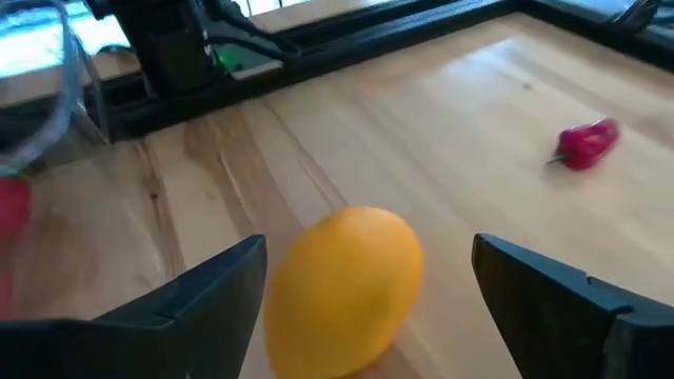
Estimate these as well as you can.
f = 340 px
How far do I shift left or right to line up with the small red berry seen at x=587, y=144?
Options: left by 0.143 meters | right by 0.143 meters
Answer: right by 0.143 meters
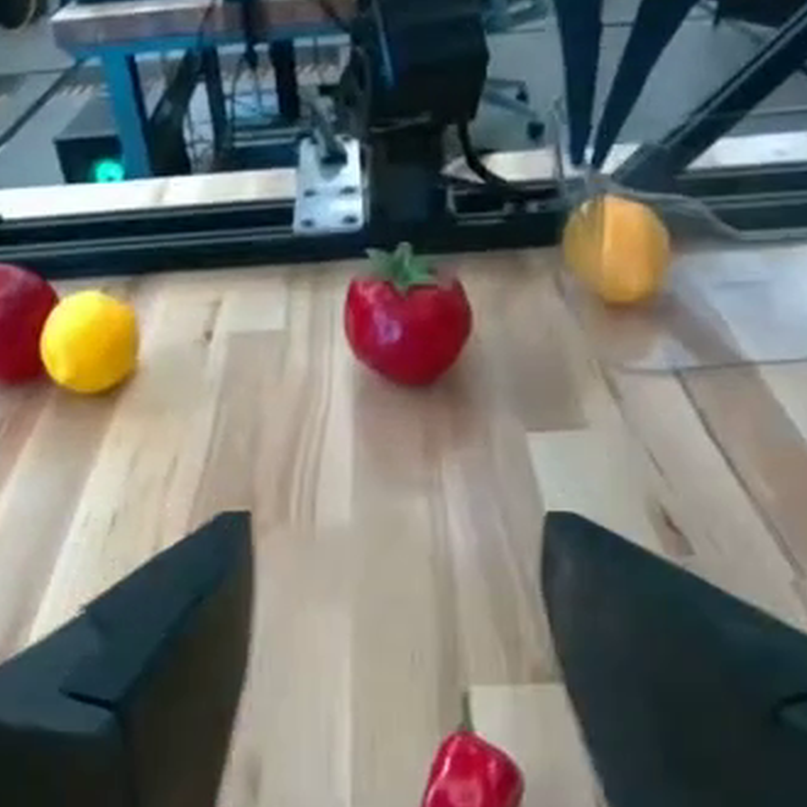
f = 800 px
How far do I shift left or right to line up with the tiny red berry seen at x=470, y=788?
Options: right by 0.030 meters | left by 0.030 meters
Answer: right by 0.030 meters
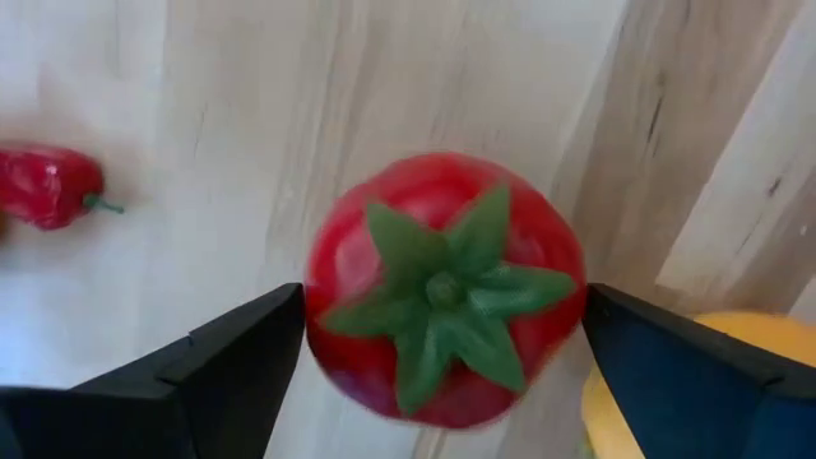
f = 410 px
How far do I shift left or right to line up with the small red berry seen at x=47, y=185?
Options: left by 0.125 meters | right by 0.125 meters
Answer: left by 0.125 meters
